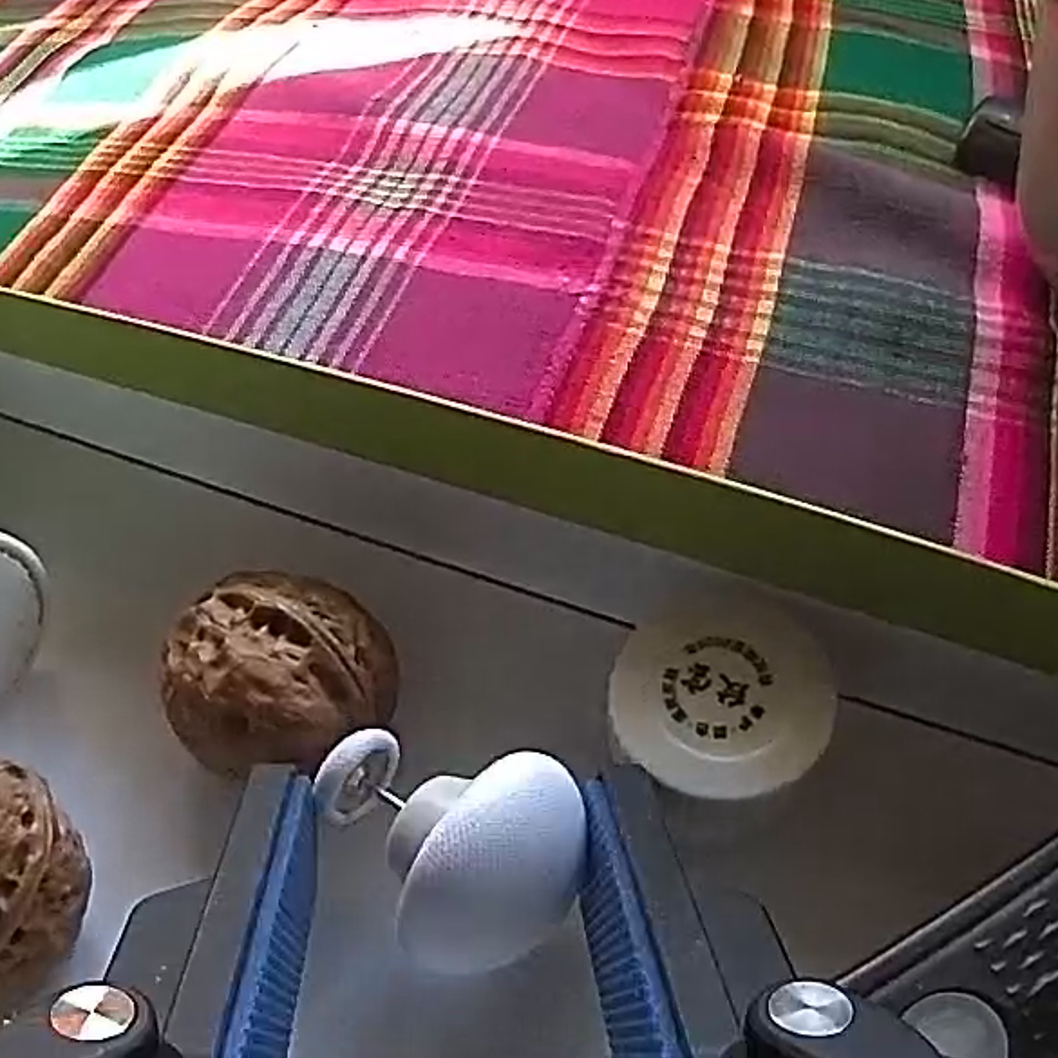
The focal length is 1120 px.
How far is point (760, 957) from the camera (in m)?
0.086
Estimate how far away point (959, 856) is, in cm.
12.1
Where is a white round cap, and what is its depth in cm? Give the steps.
Location: (718, 699)
Opposite edges: (608, 701), (834, 701)
Span in pixels = 834 − 608 = 226 px
Actual span ≈ 2.6 cm
Distance = focal length × actual span ÷ span in pixels = 1120 × 2.6 ÷ 226 = 12.9 cm
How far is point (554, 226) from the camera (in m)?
0.207
